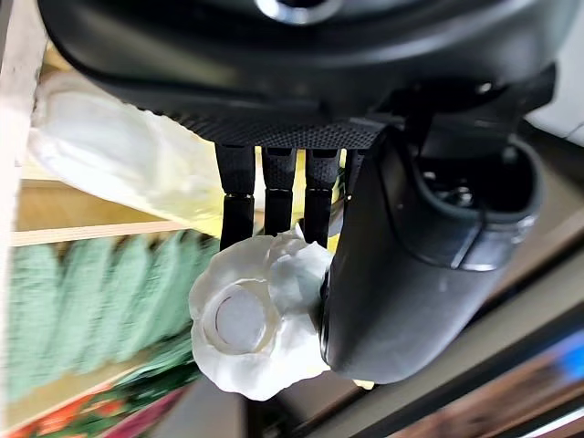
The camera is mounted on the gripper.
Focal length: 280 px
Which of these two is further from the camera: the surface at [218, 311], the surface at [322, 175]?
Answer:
The surface at [322, 175].
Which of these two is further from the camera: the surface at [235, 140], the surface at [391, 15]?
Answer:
The surface at [235, 140].
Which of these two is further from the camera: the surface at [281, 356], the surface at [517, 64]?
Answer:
The surface at [281, 356].
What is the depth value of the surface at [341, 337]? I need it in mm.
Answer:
76 millimetres.
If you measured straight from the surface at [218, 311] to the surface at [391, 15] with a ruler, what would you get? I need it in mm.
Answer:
84 millimetres.
